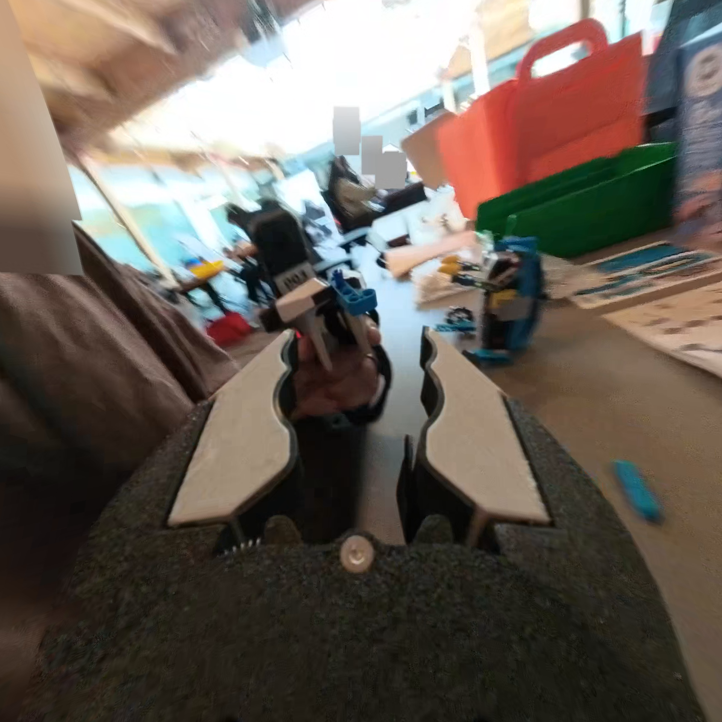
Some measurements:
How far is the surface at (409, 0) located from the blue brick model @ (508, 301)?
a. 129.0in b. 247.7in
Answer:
b.
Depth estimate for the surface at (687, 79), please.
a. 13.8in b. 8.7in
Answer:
a.
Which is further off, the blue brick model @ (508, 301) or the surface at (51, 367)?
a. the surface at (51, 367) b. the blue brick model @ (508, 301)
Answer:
b.
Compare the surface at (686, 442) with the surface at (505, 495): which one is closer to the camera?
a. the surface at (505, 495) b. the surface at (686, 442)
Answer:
a.
